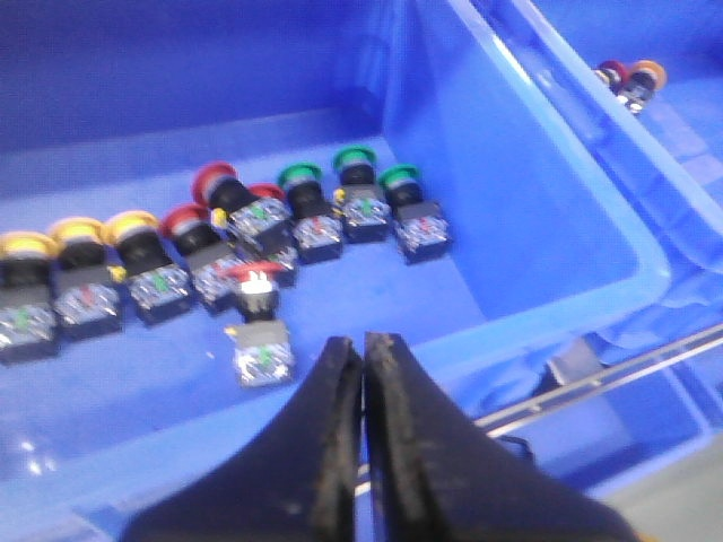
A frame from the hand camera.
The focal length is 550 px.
Are the camera and the spot at pixel (x=578, y=488) less than 43 centimetres apart? Write 1 for yes and 0 for no.
0
Between the spot at pixel (x=377, y=133) and the spot at pixel (x=271, y=204), which is nearer the lens?
spot at pixel (x=271, y=204)
Next, the distance between the spot at pixel (x=578, y=488) and the spot at pixel (x=377, y=133). Use centimeters.
69.8
